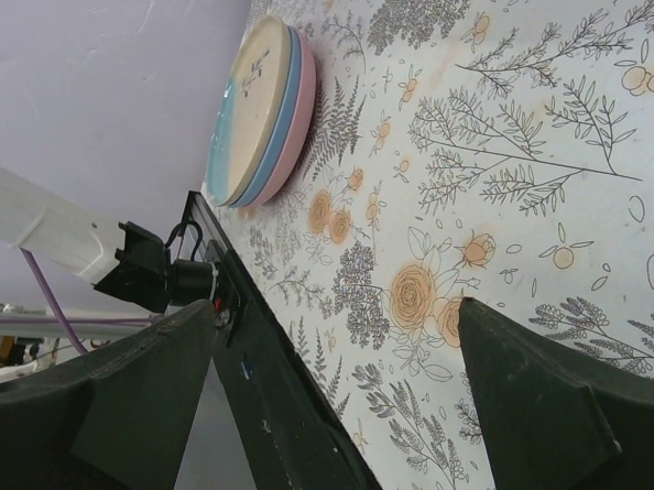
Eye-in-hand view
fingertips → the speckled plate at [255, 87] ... 14.6 in
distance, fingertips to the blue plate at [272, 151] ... 10.8 in
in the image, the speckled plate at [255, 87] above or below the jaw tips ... above
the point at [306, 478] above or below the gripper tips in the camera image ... below
